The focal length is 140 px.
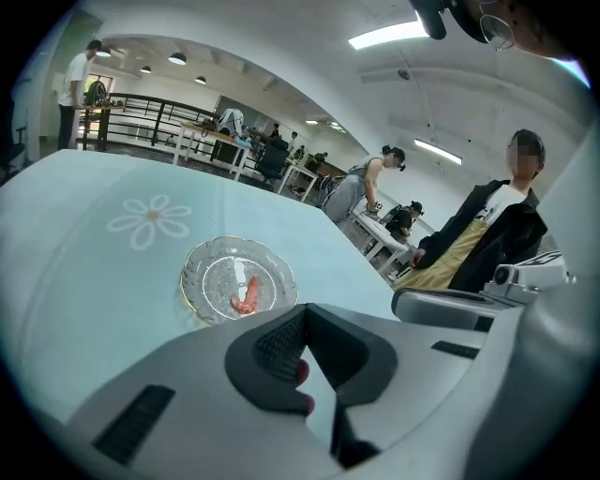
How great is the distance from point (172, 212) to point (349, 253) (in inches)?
20.24

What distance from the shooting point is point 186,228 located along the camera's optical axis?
0.22 m

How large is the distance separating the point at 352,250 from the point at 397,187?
470.3 cm

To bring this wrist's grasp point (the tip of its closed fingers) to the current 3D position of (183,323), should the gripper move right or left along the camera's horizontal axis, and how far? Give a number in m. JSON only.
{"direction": "left", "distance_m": 0.140}

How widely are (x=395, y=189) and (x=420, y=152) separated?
1435 millimetres

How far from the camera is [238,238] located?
22.4 centimetres

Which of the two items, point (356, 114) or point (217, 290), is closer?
point (217, 290)

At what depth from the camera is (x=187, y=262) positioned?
149 mm

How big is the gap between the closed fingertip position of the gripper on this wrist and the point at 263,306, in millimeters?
104

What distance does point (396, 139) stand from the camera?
11.539 feet

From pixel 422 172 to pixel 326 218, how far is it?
4.74 meters

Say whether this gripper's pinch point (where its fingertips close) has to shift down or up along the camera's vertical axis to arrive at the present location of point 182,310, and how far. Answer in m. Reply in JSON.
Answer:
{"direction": "down", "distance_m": 0.033}

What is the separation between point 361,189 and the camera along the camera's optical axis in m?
1.37

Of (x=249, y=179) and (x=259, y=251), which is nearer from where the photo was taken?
(x=259, y=251)

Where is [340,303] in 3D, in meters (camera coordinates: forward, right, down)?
(0.275, 0.082, 0.139)

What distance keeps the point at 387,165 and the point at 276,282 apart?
1.69 metres

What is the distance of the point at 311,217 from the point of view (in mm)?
579

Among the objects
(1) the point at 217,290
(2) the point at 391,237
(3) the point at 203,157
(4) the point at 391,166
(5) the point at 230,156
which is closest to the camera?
(1) the point at 217,290

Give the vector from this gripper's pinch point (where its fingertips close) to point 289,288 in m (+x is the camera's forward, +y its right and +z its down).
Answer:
(0.103, -0.027, 0.027)

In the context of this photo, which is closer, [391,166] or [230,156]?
[391,166]

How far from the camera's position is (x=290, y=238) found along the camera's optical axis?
0.37 meters

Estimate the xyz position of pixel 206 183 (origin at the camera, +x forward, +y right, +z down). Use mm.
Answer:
(362, -282, -161)

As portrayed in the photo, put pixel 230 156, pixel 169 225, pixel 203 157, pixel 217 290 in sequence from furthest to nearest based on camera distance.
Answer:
pixel 230 156
pixel 203 157
pixel 169 225
pixel 217 290

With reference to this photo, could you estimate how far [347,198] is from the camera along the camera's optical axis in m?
1.40

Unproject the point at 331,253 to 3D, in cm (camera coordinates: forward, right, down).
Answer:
(42.5, 9.1, 5.0)

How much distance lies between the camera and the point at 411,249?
3.47 m

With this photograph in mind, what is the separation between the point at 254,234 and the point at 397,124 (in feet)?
15.80
